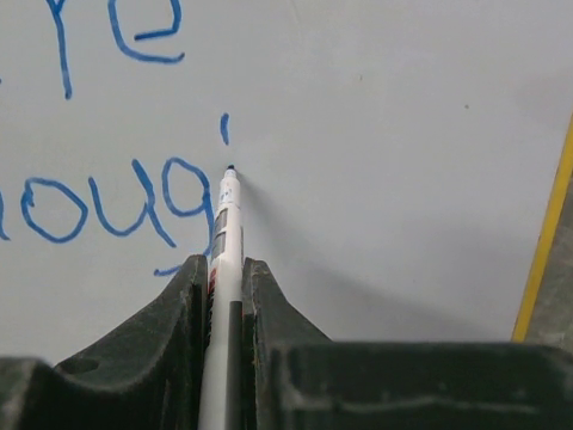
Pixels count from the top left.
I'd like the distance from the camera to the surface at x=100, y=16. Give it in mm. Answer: Roughly 175mm.
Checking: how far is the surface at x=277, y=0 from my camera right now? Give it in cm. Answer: Roughly 17.9cm.
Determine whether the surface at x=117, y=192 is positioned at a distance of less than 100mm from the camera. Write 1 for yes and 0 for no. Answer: 0
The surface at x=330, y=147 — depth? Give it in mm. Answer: Roughly 206mm.
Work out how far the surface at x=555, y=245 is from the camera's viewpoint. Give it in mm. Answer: Roughly 375mm.
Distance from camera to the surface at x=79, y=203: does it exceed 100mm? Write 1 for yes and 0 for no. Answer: 1
